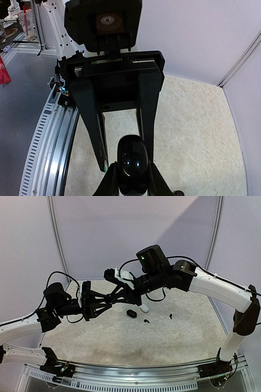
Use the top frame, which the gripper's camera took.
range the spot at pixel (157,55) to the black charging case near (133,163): 4.0 inches
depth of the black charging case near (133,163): 3.0 inches
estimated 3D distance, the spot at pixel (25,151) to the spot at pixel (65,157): 5.5 inches
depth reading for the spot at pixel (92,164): 14.2 inches
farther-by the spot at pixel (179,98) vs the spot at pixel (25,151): 9.9 inches
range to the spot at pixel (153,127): 4.3 inches
